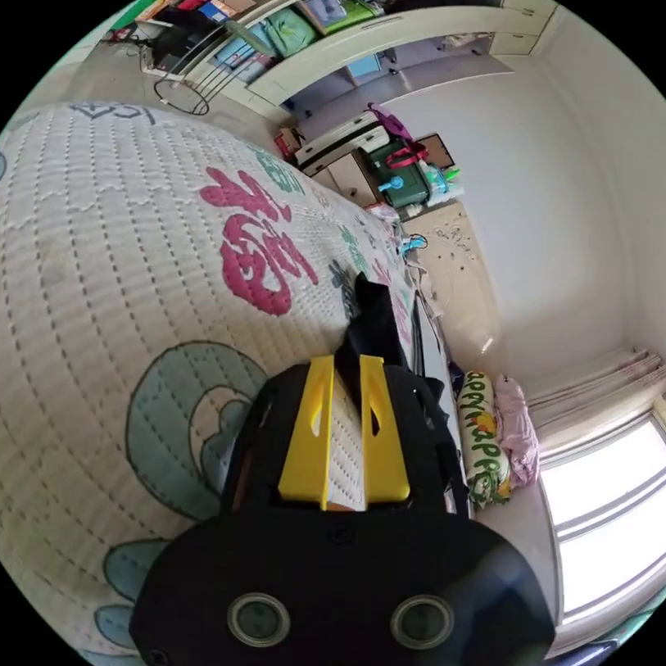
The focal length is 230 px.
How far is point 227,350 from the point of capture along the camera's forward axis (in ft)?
0.47

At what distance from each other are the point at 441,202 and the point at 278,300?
109.78 inches

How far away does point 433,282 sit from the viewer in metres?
2.57

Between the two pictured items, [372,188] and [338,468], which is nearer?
[338,468]

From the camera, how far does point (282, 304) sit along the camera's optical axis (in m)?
0.21

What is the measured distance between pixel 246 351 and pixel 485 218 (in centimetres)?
302.0

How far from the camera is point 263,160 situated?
29.6cm

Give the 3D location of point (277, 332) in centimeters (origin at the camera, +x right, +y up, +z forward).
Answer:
(-4.7, 0.1, 19.4)

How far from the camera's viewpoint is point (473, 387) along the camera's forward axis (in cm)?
228.0

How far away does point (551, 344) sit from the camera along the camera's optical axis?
90.87 inches

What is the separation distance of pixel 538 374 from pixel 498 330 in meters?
1.05

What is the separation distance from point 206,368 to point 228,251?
0.330 feet

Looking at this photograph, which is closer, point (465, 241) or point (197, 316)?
point (197, 316)

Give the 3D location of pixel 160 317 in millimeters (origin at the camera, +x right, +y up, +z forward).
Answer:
(-97, 11, 110)

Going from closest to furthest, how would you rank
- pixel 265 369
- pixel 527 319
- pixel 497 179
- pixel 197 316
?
pixel 197 316, pixel 265 369, pixel 497 179, pixel 527 319

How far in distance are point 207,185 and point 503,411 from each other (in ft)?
8.74

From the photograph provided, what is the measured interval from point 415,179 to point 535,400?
3146 mm

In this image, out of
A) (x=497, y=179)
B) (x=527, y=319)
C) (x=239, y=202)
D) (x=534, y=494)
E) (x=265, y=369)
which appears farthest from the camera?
(x=527, y=319)

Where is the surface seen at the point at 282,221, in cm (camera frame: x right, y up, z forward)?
(-6.5, 14.2, 27.3)

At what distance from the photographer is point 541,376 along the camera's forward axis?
2.50 meters

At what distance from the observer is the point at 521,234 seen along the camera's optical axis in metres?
2.06

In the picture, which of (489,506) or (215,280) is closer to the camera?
(215,280)

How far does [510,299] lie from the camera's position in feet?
7.74
